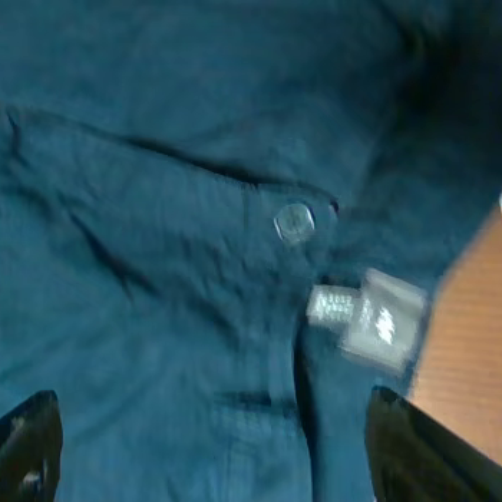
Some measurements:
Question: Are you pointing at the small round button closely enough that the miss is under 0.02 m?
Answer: no

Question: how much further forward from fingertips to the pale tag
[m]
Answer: about 0.115 m

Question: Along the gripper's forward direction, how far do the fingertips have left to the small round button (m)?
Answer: about 0.145 m

